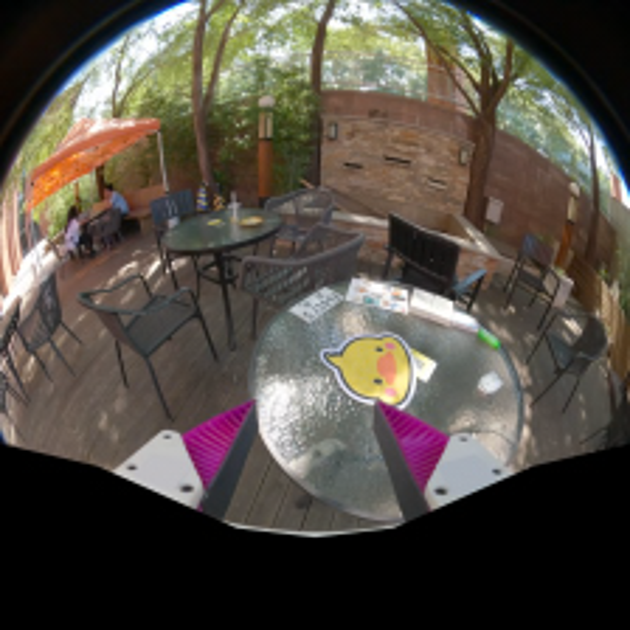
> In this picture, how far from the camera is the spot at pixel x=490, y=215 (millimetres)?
3330 millimetres
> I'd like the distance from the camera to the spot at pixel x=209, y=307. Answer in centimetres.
195.1 centimetres
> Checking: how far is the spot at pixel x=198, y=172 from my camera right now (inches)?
142.2 inches
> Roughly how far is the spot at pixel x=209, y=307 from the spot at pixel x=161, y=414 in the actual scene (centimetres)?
103.4 centimetres
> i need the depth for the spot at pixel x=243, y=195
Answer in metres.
4.118 metres
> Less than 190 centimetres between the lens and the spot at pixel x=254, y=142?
no
